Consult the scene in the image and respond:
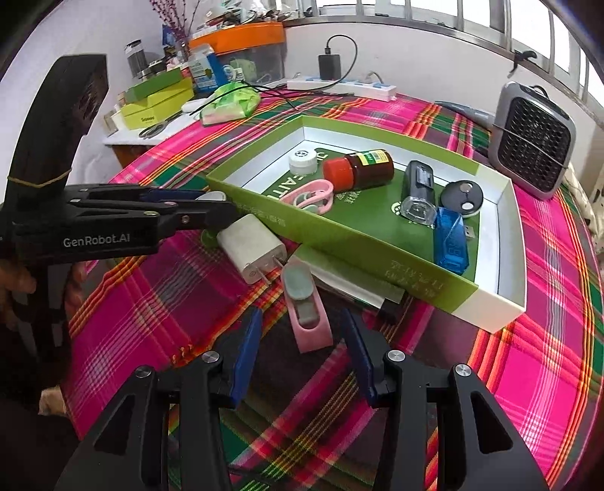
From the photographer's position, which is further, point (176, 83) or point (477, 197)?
point (176, 83)

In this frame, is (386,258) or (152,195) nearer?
(386,258)

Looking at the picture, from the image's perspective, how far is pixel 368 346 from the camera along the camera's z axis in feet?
0.28

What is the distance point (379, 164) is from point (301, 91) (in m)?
0.40

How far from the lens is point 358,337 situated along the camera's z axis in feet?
0.30

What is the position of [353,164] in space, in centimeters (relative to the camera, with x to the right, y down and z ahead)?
(4.1, -7.0, 17.0)

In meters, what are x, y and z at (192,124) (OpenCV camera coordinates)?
(-0.225, -0.271, 0.392)

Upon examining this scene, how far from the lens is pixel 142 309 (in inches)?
5.64

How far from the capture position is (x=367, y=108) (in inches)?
13.22

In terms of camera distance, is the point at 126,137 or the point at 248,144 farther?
the point at 126,137

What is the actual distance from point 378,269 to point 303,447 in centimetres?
10.7

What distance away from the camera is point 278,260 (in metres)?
0.15

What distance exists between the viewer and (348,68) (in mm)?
508

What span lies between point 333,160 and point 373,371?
0.16 metres

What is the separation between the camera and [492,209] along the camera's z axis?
0.546 ft

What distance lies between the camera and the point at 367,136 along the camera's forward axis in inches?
8.44

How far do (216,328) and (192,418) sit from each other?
0.09m

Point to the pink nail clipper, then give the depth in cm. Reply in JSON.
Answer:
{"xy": [308, 314], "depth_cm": 11.8}
